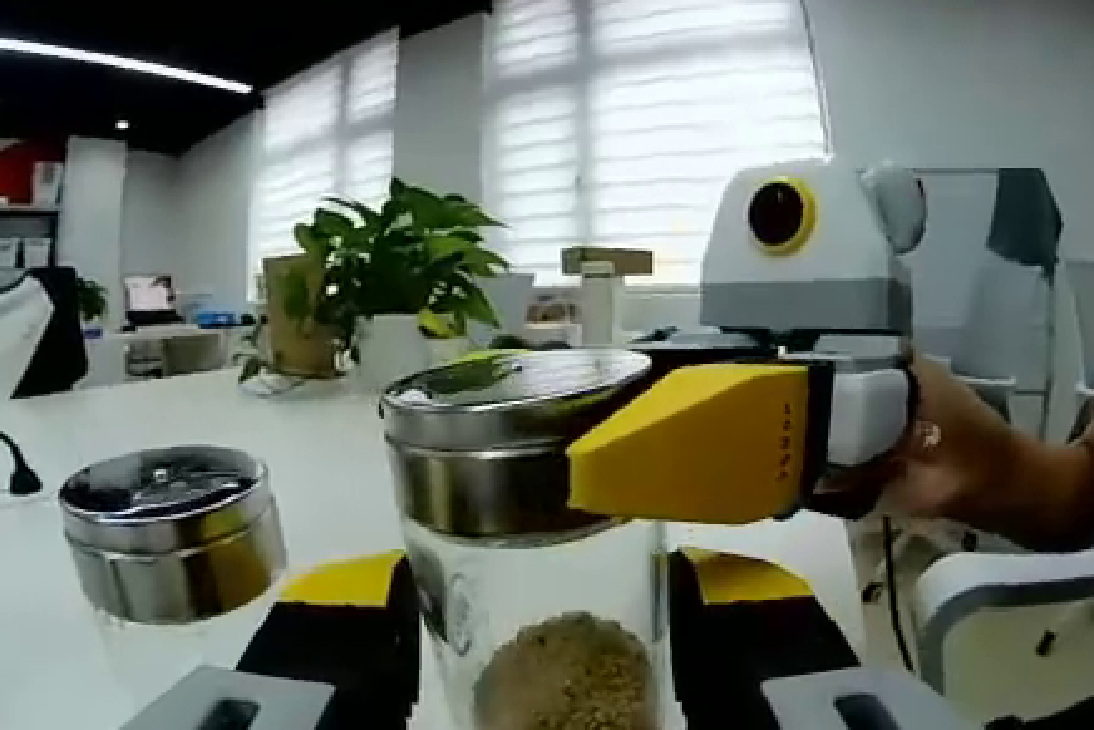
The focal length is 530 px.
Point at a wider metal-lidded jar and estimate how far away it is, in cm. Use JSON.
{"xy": [540, 590], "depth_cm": 8.1}
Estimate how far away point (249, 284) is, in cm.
375.3
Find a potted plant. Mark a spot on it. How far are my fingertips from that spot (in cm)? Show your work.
Where the fingertips would meet: at (538, 526), depth ~ 12.4 cm
Potted plant: at (400, 267), depth ~ 83.9 cm
Forward = object depth - fingertip depth = 83.9 - 12.4 = 71.5 cm
Right of the fingertips ~ -24.1 cm
Down from the fingertips ~ -14.3 cm
Total distance = sqrt(forward**2 + right**2 + down**2) = sqrt(71.5**2 + (-24.1)**2 + (-14.3)**2) = 76.8 cm
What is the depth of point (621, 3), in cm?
230.5
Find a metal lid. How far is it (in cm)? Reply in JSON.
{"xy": [540, 397], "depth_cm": 7.8}
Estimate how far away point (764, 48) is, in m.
2.03
